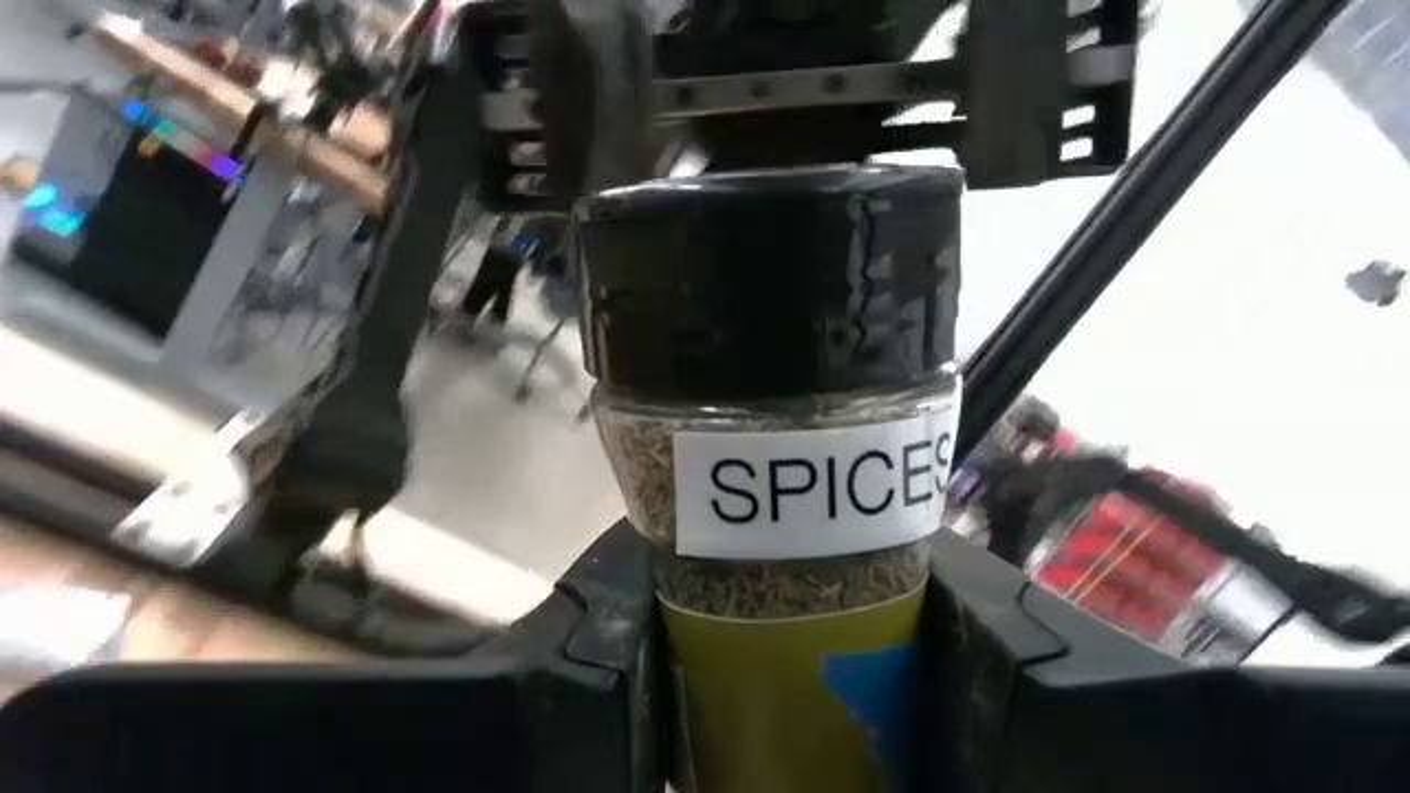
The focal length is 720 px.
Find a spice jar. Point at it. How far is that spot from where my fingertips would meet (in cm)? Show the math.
Where the fingertips would meet: at (775, 528), depth ≈ 11.0 cm
Spice jar: at (772, 276), depth ≈ 6.6 cm
Ahead = object depth - fingertip depth = 6.6 - 11.0 = -4.4 cm
Right of the fingertips ≈ -0.4 cm
Down from the fingertips ≈ -3.1 cm
Distance = √(ahead² + right² + down²) = √((-4.4)² + (-0.4)² + (-3.1)²) = 5.4 cm
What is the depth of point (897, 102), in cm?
19.1
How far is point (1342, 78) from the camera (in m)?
2.38
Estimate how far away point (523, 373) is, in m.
3.62
